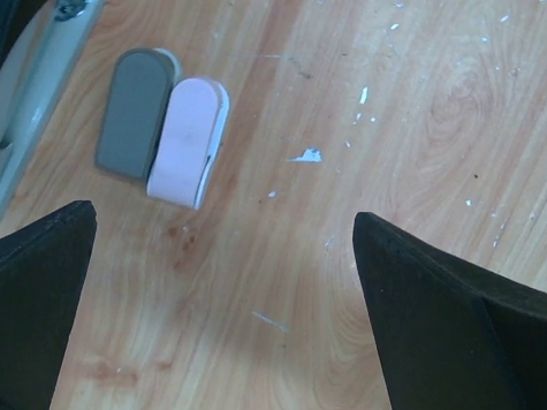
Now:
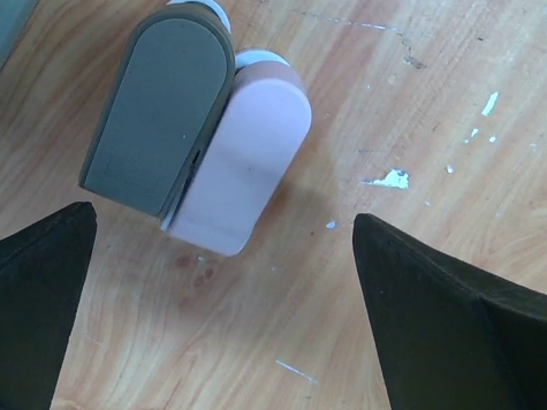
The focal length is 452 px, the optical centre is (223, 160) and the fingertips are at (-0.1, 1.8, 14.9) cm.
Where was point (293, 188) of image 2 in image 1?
[241, 169]
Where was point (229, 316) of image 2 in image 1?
[211, 274]
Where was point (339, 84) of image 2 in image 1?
[257, 95]
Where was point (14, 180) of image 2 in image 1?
[60, 182]
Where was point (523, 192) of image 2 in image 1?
[408, 156]
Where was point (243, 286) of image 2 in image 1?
[217, 248]
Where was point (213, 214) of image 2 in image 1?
[173, 170]
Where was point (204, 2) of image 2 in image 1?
[161, 52]
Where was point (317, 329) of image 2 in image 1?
[279, 282]
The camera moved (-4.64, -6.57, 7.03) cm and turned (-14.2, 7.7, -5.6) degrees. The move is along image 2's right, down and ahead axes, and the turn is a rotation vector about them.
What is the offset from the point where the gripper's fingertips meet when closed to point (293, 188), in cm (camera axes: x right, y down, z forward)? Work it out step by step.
Same point in image 1: (241, 169)
Lens distortion: small
Without the rotation = (241, 169) rotated by (14.2, -7.7, 5.6) degrees = (184, 54)
Disparity in y = 54 - 188 = -134 px
Pixels from centre = 54 - 160 = -106 px
Depth = (focal length * move down - pixels from centre * move ahead) / disparity = (452 * (-6.57) - (-106) * 7.03) / (-134) = (-2969.64 - (-745.18)) / (-134) = -2224.46 / (-134) = 16.6 cm
Right of the camera = (x - centre x) * depth / focal length = (293 - 223) * 16.6 / 452 = 2.6 cm
Down from the camera = (y - centre y) * depth / focal length = (188 - 160) * 16.6 / 452 = 1.0 cm
From the fingertips = (right, down, depth) - fingertips = (2.6, 1.0, 16.6) - (-0.1, 1.8, 14.9) = (2.7, -0.8, 1.7) cm
Would closing now pinch that exact spot? no
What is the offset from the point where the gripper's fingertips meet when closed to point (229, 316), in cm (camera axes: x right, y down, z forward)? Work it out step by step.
Same point in image 1: (211, 274)
Lens distortion: small
Without the rotation = (211, 274) rotated by (14.2, -7.7, 5.6) degrees = (145, 156)
Disparity in y = 156 - 316 = -160 px
Pixels from centre = 156 - 160 = -4 px
Depth = (focal length * move down - pixels from centre * move ahead) / disparity = (452 * (-6.57) - (-4) * 7.03) / (-160) = (-2969.64 - (-28.12)) / (-160) = -2941.52 / (-160) = 18.4 cm
Right of the camera = (x - centre x) * depth / focal length = (229 - 223) * 18.4 / 452 = 0.2 cm
Down from the camera = (y - centre y) * depth / focal length = (316 - 160) * 18.4 / 452 = 6.4 cm
From the fingertips = (right, down, depth) - fingertips = (0.2, 6.4, 18.4) - (-0.1, 1.8, 14.9) = (0.3, 4.6, 3.5) cm
Would closing now pinch that exact spot? no
